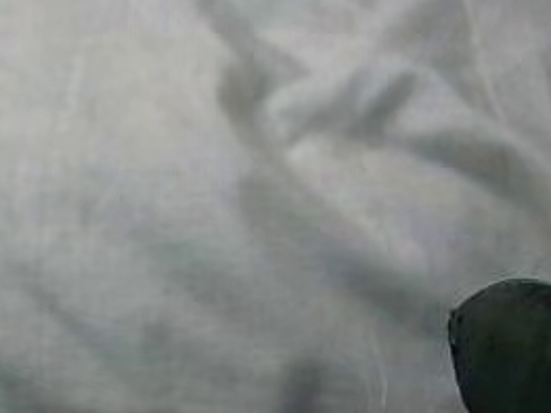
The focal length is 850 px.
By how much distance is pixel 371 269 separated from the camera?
19.4 cm

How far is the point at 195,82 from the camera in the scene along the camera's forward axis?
0.215m

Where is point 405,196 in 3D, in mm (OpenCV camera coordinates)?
(28, -2, 200)

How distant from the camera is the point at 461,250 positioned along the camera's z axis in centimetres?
19.7

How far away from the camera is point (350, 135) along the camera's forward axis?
0.679 feet

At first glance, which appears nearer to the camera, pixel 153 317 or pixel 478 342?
pixel 478 342

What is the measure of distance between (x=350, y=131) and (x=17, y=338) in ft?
0.298

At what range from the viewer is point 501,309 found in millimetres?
102

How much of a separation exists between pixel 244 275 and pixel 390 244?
0.108ft

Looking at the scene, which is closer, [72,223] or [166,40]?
[72,223]

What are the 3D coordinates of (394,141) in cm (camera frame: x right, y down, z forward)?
(2.7, -1.5, 20.6)

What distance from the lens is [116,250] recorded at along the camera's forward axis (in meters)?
0.190

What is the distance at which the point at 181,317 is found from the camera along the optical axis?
187 millimetres

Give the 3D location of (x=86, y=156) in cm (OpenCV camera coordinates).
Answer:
(-4.5, -1.2, 20.1)

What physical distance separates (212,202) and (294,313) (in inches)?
1.22

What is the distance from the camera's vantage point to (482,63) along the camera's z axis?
22.5 centimetres

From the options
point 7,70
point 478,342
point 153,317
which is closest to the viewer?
point 478,342

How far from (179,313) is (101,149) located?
0.147 ft

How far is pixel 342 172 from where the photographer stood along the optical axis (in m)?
0.202

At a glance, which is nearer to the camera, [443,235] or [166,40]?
[443,235]

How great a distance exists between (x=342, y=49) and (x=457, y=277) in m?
0.067

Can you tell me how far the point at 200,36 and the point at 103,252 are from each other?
2.76 inches

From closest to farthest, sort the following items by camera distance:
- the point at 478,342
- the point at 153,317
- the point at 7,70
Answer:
1. the point at 478,342
2. the point at 153,317
3. the point at 7,70
